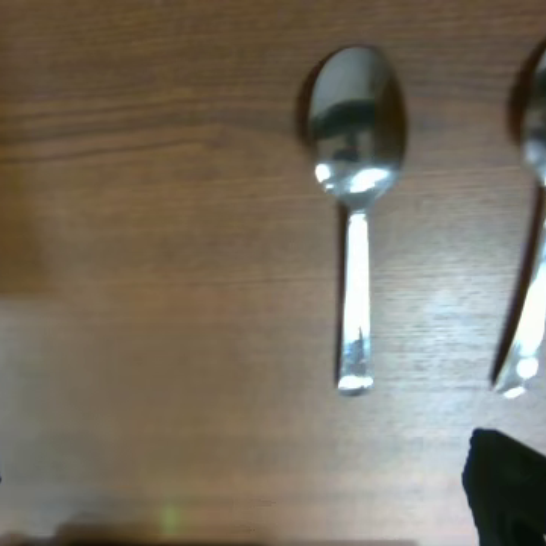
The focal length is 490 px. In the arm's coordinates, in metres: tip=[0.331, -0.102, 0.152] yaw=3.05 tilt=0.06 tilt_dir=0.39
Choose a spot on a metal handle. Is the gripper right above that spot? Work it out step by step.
Metal handle: pixel (520, 364)
Going straight down, the gripper lands at: (243, 197)
Error right in the picture: about 0.155 m
Error up in the picture: about -0.092 m
Picture right, in the arm's axes = (cos(yaw), sin(yaw)) = (cos(3.05), sin(3.05)) = (-0.996, 0.091)
Picture up, in the arm's axes = (-sin(yaw), cos(yaw)) = (-0.091, -0.996)
Move = error right * picture right + error up * picture up = 0.155 * (-0.996, 0.091) + (-0.092) * (-0.091, -0.996) = (-0.146, 0.106) m
Goal = tip + move = (0.331, -0.102) + (-0.146, 0.106) = (0.185, 0.004) m
Distance to move = sqrt((-0.146)^2 + 0.106^2) = 0.180 m
Lined up (within 0.02 m)? 0.180 >= 0.02, so no
